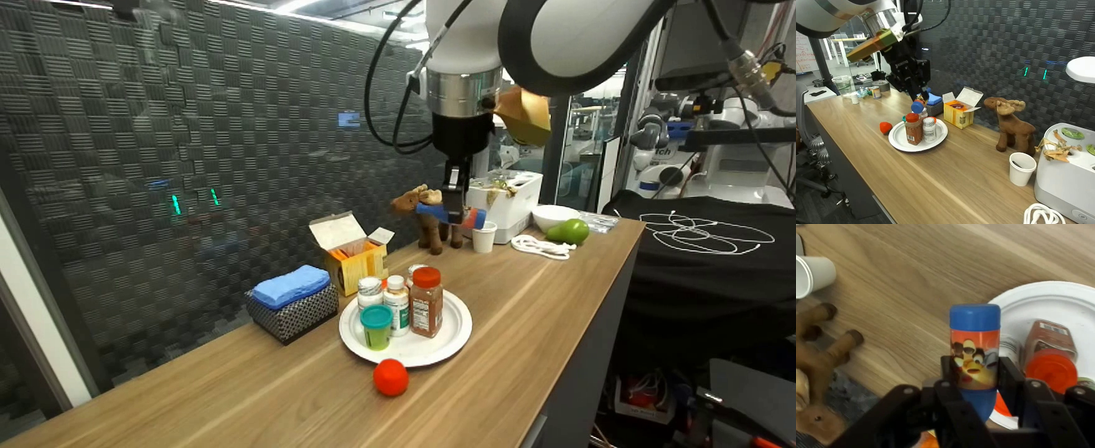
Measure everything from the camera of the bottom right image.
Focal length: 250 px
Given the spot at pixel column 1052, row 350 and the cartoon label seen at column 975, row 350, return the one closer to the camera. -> the cartoon label seen at column 975, row 350
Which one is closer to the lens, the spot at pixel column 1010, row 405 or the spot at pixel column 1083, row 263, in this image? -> the spot at pixel column 1010, row 405
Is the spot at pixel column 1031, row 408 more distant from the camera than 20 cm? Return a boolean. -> false
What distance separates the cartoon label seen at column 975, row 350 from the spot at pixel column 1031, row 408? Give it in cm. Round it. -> 6 cm
